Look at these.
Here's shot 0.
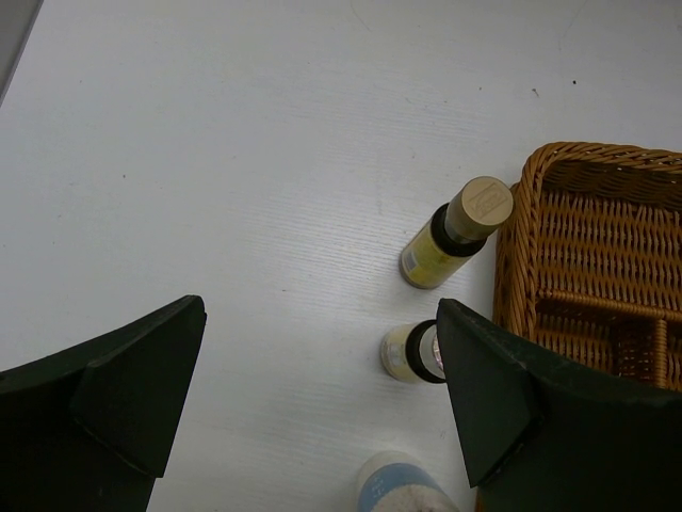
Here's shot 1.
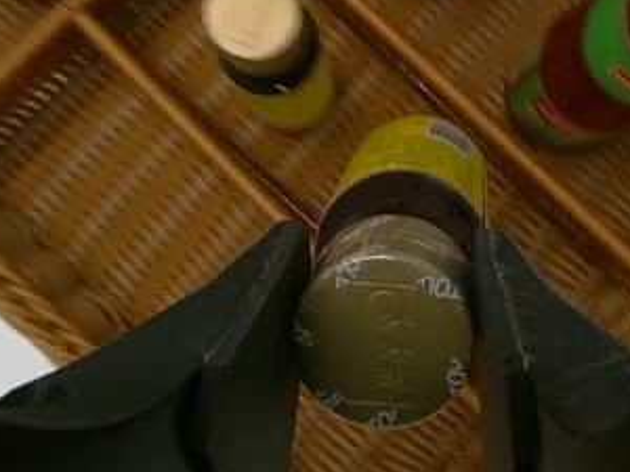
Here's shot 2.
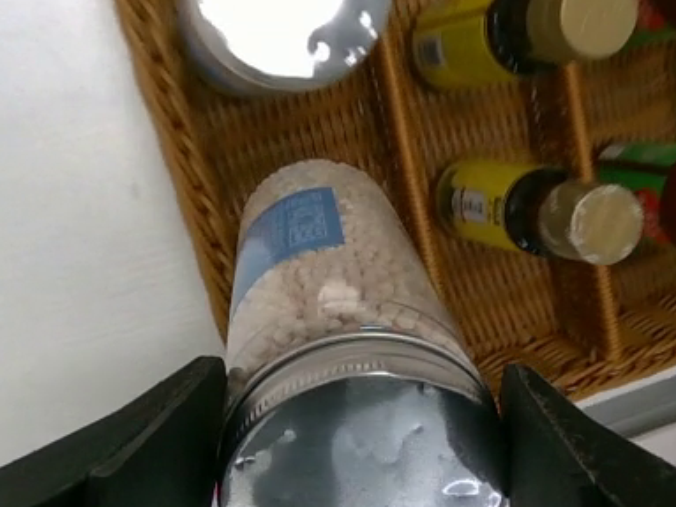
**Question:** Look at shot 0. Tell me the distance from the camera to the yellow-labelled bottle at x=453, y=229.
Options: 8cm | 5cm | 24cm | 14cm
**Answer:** 24cm

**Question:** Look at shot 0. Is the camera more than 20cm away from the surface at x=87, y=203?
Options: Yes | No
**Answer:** Yes

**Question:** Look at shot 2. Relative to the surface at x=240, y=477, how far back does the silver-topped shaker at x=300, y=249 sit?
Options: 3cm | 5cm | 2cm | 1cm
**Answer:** 5cm

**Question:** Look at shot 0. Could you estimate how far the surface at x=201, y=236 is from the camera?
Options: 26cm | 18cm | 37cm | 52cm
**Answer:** 37cm

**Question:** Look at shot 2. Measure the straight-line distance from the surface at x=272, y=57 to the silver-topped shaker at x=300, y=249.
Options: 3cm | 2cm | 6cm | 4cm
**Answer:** 6cm

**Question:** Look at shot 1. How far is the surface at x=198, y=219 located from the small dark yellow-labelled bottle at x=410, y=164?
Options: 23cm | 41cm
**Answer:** 23cm

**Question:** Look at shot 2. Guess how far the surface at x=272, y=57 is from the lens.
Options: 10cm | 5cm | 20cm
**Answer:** 20cm

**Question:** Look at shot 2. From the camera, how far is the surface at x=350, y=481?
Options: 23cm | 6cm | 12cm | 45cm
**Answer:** 12cm

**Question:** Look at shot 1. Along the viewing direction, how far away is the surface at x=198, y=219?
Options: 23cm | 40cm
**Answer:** 40cm

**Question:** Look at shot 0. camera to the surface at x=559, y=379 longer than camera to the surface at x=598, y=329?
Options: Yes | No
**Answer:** No

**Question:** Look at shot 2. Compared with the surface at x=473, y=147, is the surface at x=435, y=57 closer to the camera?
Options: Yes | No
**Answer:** Yes

